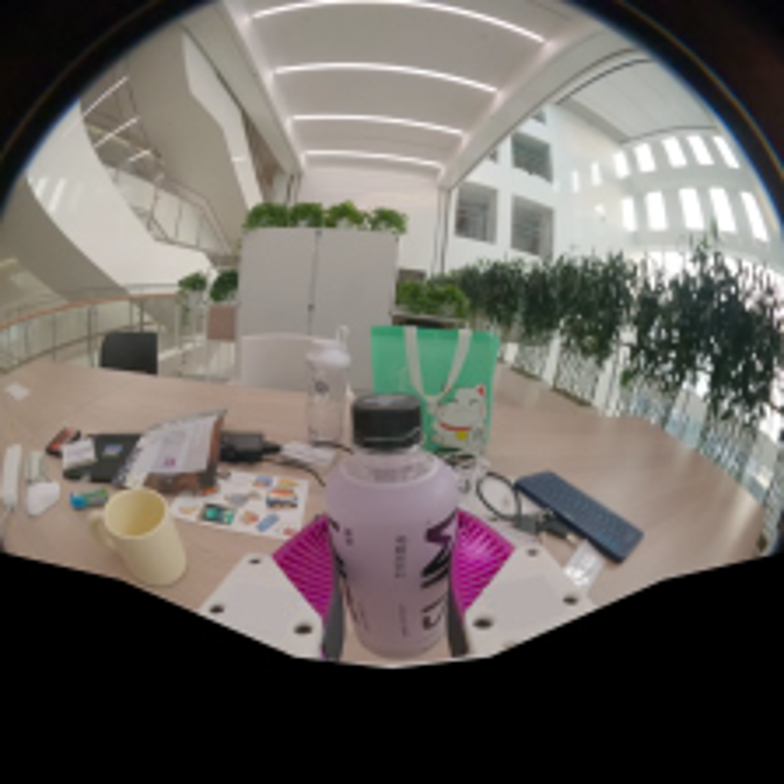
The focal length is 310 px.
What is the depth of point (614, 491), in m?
0.515
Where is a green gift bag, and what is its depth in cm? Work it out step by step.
Location: (446, 362)
Edges: (373, 388), (492, 394)
Span in pixels = sqrt((492 - 373)^2 + (394 - 388)^2) = 119 px
Physical span ≈ 24.7 cm
Depth = focal length * physical span / span in pixels = 310 * 24.7 / 119 = 64.3 cm
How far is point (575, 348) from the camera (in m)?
2.705
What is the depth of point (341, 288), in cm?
268.6
